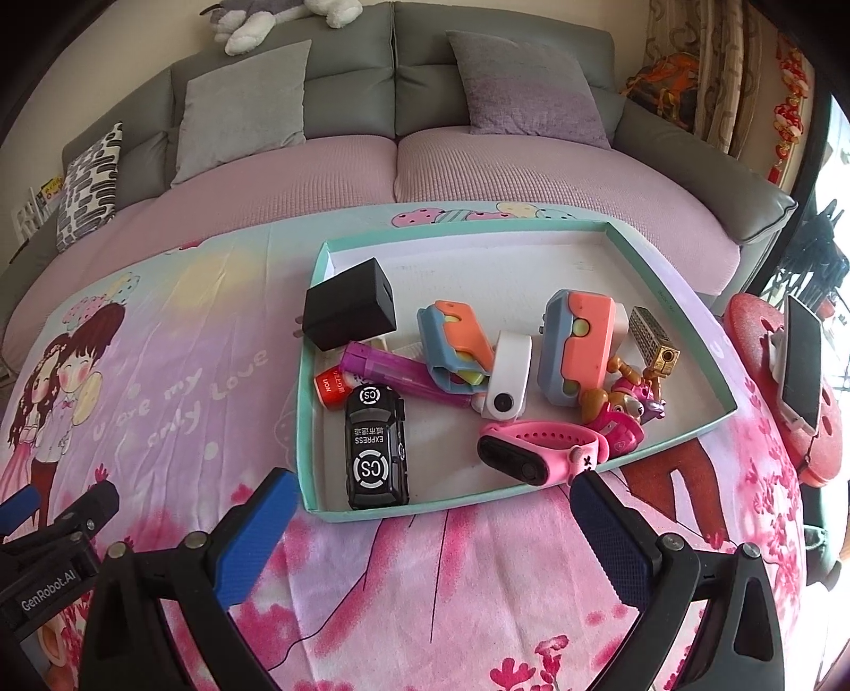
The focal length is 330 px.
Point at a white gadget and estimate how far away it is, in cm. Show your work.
Pixel: (508, 380)
Opposite edges: (498, 420), (513, 333)
Size in the image = sqrt((513 - 498)^2 + (420 - 333)^2) = 88 px
Actual size ≈ 4.7 cm
Depth = focal length * actual size / size in the image = 330 * 4.7 / 88 = 17.6 cm
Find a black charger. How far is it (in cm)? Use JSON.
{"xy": [354, 303], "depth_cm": 17.3}
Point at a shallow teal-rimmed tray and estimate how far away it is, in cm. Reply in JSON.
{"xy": [567, 259], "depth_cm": 28.4}
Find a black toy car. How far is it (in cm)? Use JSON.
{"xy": [375, 452], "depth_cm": 15.6}
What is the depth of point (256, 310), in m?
0.26
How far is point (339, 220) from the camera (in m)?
0.34
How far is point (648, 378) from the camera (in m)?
0.18
